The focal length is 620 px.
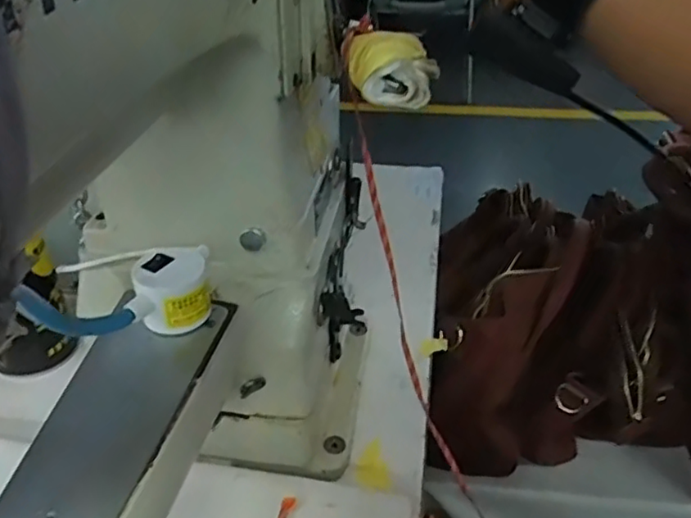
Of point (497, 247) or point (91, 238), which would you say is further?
point (497, 247)

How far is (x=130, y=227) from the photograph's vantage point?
35.3 centimetres

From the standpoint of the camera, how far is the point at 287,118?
32.1cm

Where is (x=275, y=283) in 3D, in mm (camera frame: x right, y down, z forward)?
(-40, 14, 352)

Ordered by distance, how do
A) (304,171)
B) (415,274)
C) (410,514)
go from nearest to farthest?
(304,171) → (410,514) → (415,274)

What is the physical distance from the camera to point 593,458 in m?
0.677

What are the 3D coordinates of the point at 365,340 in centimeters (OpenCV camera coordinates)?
(1.7, 7.0, 53.0)

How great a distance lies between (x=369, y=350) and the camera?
525 millimetres

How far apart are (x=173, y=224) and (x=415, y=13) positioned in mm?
2414

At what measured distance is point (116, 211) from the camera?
1.149ft

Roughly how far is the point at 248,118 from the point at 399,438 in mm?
268

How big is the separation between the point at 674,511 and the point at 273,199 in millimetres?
573

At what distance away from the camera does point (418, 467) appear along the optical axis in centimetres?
43.9

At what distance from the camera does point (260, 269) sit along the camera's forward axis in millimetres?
355

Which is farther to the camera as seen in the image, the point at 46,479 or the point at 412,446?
the point at 412,446

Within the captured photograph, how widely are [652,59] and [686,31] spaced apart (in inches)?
1.58

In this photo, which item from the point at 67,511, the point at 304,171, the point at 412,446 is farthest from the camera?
the point at 412,446

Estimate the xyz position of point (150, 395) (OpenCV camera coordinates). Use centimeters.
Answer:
(-9.1, 6.3, 28.7)

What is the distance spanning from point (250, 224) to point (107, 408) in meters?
0.120

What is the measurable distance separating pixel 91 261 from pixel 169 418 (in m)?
0.136

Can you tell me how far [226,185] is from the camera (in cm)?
32.9

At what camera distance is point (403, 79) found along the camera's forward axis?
0.287 meters

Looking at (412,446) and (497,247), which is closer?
(412,446)
